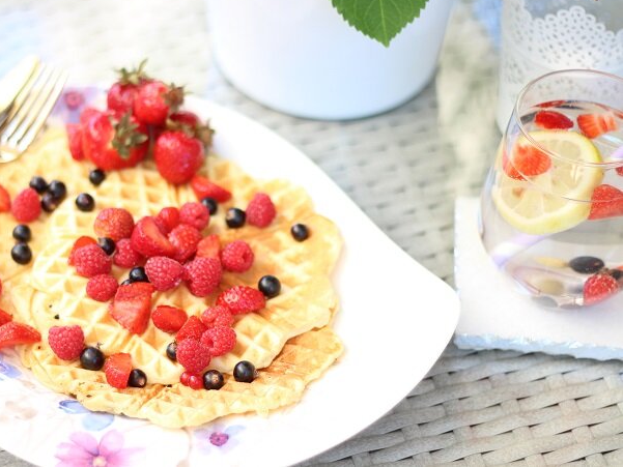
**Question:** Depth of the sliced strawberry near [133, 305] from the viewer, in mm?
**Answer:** around 646 millimetres

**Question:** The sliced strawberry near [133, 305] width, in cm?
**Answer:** around 2.0 centimetres

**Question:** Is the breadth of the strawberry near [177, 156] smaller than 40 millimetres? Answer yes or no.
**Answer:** yes

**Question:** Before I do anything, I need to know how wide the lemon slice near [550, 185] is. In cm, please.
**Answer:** around 5.6 centimetres

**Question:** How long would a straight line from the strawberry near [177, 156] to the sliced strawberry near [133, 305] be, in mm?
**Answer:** around 99 millimetres

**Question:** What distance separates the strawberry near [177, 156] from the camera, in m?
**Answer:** around 0.706 metres

